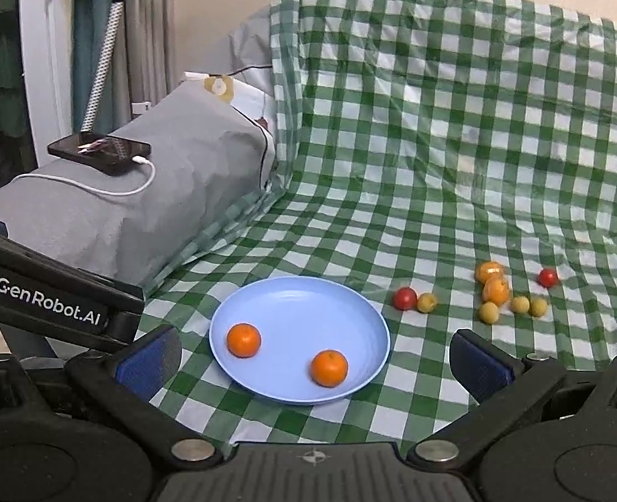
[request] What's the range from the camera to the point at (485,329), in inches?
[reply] 19.2
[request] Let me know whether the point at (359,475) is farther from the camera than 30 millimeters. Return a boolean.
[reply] True
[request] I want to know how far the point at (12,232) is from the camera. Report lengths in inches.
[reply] 13.6
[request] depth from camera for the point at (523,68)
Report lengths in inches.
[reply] 25.2
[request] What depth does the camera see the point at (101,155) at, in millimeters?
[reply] 465
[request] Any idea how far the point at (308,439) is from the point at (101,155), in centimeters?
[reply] 40.5
